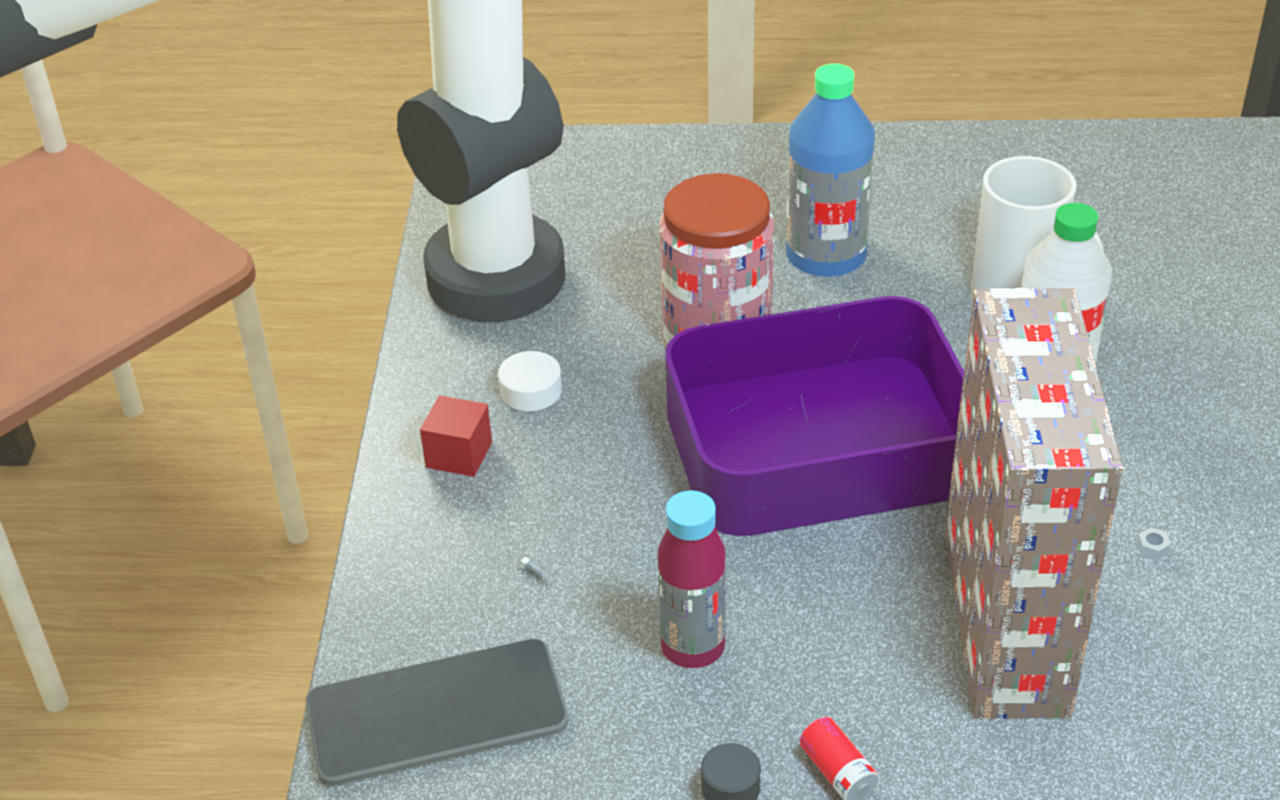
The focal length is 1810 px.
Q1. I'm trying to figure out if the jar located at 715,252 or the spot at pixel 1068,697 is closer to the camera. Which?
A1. the spot at pixel 1068,697

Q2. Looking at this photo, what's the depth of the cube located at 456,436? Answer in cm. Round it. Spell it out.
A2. one hundred thirty-one centimetres

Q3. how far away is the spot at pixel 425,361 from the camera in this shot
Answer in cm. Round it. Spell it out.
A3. one hundred forty-three centimetres

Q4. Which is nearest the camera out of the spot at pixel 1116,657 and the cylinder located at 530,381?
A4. the spot at pixel 1116,657

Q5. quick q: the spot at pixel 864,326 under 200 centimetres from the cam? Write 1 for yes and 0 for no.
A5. 1

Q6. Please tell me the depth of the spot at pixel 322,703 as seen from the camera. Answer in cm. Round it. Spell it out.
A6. one hundred seventeen centimetres

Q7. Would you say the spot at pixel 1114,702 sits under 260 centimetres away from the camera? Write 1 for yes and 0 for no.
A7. 1

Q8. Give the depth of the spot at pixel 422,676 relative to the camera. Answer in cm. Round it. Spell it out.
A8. one hundred eighteen centimetres

